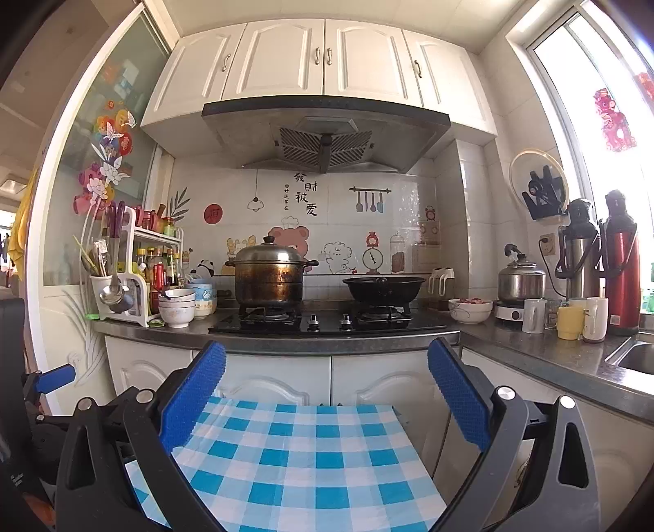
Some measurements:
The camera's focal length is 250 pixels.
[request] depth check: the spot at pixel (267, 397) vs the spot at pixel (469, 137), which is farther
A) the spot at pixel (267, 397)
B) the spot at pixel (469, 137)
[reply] B
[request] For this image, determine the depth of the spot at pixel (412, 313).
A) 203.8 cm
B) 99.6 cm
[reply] B
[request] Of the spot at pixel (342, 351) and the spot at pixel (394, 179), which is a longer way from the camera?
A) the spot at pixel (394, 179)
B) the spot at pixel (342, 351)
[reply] A
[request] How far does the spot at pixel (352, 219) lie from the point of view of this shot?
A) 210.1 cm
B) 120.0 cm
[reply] B
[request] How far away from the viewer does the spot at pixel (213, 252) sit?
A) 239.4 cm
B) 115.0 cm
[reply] B
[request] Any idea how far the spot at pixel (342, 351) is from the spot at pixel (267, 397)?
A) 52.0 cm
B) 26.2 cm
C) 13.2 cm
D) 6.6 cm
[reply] B
